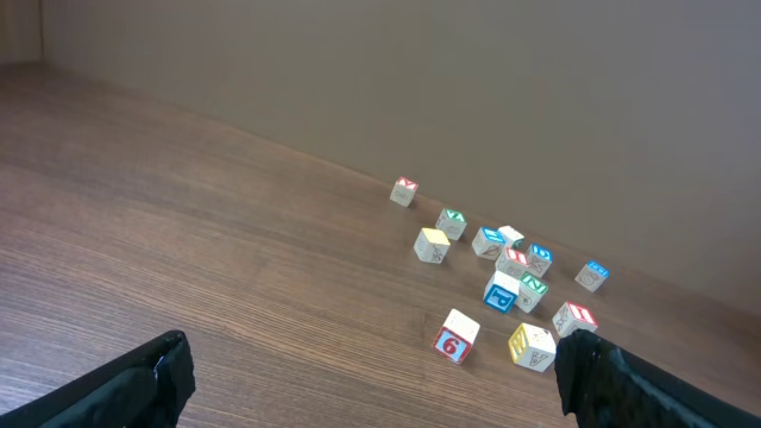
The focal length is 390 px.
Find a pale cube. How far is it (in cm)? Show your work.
Location: (532, 346)
Edge pixels: (526, 366), (539, 328)
Apparent size = √((539 - 526)² + (366 - 328)²) = 40 px
Actual size ≈ 3.8 cm
Depth = focal length · actual size / apparent size = 390 · 3.8 / 40 = 37.0 cm
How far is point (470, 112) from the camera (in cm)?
57.6
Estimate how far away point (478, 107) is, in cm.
57.1
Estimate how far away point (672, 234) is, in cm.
63.6
